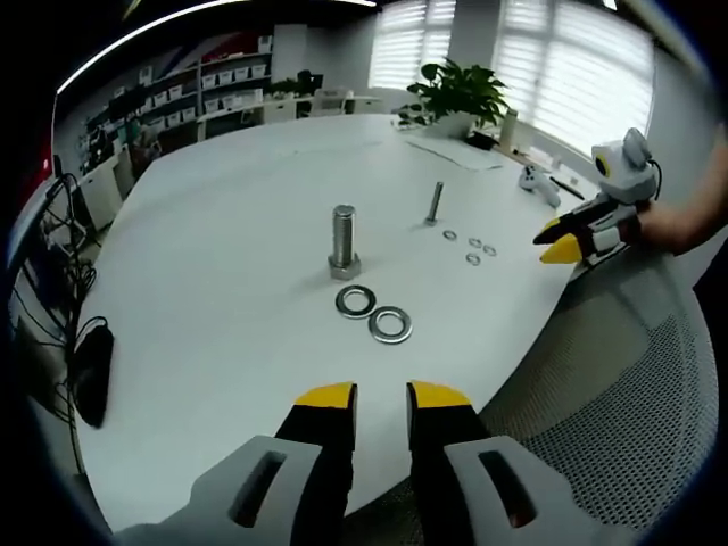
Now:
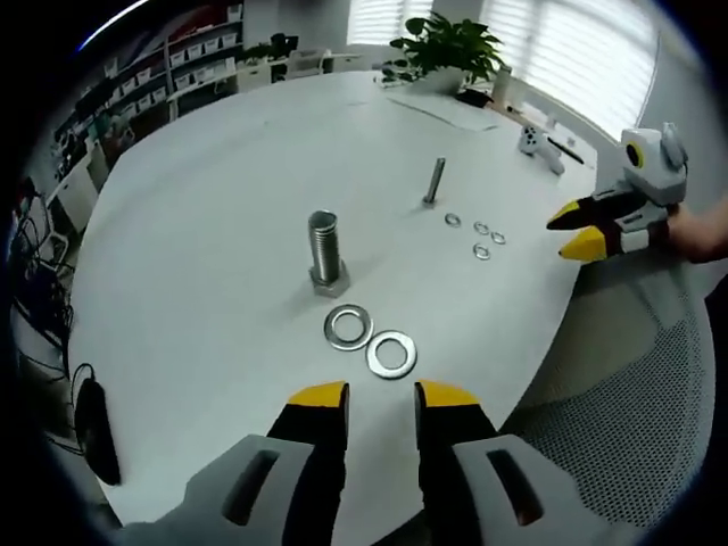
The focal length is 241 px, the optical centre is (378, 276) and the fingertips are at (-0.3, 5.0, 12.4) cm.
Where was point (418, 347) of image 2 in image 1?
[414, 324]
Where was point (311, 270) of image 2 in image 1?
[329, 256]
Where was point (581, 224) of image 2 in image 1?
[561, 235]
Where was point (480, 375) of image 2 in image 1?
[467, 365]
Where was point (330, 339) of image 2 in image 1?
[340, 309]
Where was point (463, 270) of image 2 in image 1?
[457, 274]
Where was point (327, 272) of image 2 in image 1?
[343, 253]
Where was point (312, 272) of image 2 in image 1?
[330, 258]
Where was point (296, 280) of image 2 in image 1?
[314, 267]
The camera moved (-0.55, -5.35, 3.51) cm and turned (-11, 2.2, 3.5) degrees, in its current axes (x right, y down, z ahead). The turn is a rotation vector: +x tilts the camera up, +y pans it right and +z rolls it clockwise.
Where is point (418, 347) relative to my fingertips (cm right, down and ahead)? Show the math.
In image 1: (414, 324)
Lens distortion: small
With the camera's turn undone = (414, 324) rotated by (11, -2.2, -3.5) degrees = (405, 275)
Disparity in y = 275 - 347 = -72 px
Pixels from centre = 275 - 276 = -1 px
Depth = (focal length * move down - pixels from centre * move ahead) / disparity = (241 * (-5.35) - (-1) * 3.51) / (-72) = (-1289.35 - (-3.51)) / (-72) = -1285.84 / (-72) = 17.9 cm
Right of the camera ≈ 3.1 cm
Down from the camera ≈ 5.5 cm
From the fingertips = (right, down, depth) - fingertips = (3.1, 5.5, 17.9) - (-0.3, 5.0, 12.4) = (3.4, 0.5, 5.5) cm
Is that point where the fingertips would close? no
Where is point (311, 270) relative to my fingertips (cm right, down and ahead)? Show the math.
In image 1: (329, 256)
Lens distortion: small
With the camera's turn undone = (329, 256) rotated by (11, -2.2, -3.5) degrees = (315, 211)
Disparity in y = 211 - 270 = -59 px
Pixels from centre = 211 - 276 = -65 px
Depth = (focal length * move down - pixels from centre * move ahead) / disparity = (241 * (-5.35) - (-65) * 3.51) / (-59) = (-1289.35 - (-228.15)) / (-59) = -1061.2 / (-59) = 18.0 cm
Right of the camera ≈ -5.2 cm
Down from the camera ≈ -0.5 cm
From the fingertips = (right, down, depth) - fingertips = (-5.2, -0.5, 18.0) - (-0.3, 5.0, 12.4) = (-4.9, -5.5, 5.6) cm
Is that point where the fingertips would close? no
